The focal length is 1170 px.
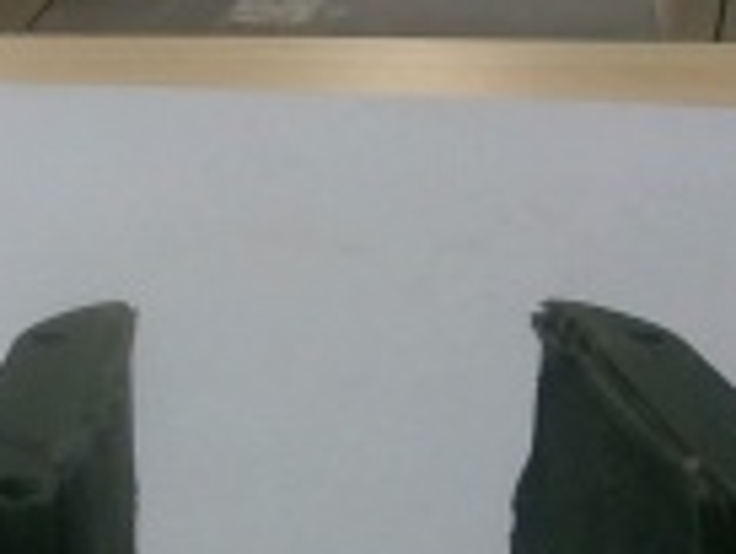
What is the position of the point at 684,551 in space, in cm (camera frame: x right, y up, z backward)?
(1.9, -1.7, -7.4)

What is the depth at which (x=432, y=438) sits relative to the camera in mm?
257

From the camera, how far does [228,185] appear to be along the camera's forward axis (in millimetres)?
344

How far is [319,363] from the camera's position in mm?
277

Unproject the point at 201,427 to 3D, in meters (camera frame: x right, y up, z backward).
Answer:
(-0.038, -0.034, -0.258)

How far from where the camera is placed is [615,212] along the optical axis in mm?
331

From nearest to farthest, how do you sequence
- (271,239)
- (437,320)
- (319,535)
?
(319,535) → (437,320) → (271,239)

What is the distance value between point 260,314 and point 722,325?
0.111m

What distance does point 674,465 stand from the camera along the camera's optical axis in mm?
76

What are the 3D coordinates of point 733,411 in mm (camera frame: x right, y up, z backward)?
(25, -9, -82)

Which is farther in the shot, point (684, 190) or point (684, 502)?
point (684, 190)

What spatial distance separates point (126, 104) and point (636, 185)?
0.167m

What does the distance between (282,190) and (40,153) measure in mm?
82

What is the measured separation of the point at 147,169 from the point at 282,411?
12.0cm

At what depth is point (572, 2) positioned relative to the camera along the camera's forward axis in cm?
223.9

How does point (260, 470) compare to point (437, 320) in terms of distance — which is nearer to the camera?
point (260, 470)

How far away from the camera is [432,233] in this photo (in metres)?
0.322

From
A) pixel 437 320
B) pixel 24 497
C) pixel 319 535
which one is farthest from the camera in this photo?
pixel 437 320

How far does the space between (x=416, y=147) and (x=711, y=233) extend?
0.294 ft

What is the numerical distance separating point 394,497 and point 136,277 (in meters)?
0.104

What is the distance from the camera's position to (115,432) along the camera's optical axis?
0.281ft

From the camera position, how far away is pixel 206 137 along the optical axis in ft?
1.212
